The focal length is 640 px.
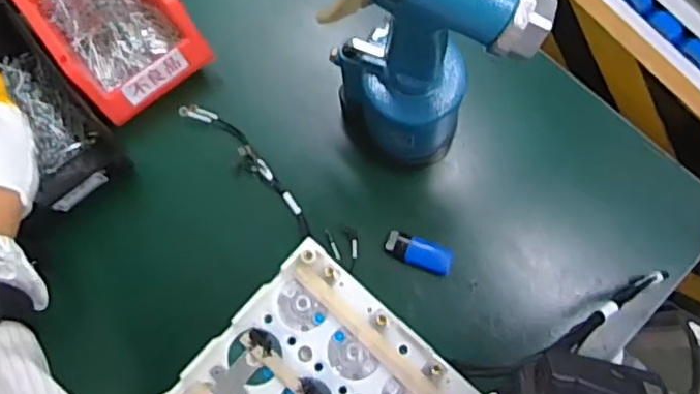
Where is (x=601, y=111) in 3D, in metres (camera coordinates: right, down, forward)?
(0.230, -0.079, 0.581)

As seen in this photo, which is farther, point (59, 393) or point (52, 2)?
point (52, 2)

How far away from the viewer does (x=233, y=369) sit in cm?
39.2

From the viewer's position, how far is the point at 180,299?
566 mm

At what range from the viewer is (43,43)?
53.0 centimetres

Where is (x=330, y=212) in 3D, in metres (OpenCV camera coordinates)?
(-0.017, 0.013, 0.562)

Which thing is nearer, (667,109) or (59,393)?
(59,393)

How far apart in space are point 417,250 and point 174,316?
0.717 feet

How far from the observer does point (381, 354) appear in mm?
386

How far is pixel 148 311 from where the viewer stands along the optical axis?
56.3 centimetres

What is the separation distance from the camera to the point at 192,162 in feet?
1.878

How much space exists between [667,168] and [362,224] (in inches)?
10.75

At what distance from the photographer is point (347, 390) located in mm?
387

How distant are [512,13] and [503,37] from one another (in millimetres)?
15

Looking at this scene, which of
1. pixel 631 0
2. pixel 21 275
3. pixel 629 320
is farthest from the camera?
pixel 631 0

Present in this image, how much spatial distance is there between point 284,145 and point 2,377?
12.06 inches

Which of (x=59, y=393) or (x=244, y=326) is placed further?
(x=244, y=326)

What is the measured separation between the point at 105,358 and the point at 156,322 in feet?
0.164

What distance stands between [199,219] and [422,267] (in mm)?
201

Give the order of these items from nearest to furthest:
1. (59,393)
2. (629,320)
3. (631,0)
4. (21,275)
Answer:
(59,393) < (21,275) < (629,320) < (631,0)

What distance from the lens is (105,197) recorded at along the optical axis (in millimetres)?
565

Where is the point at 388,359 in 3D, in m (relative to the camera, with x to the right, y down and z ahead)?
(0.023, 0.097, 0.385)

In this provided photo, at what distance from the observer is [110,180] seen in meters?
0.564
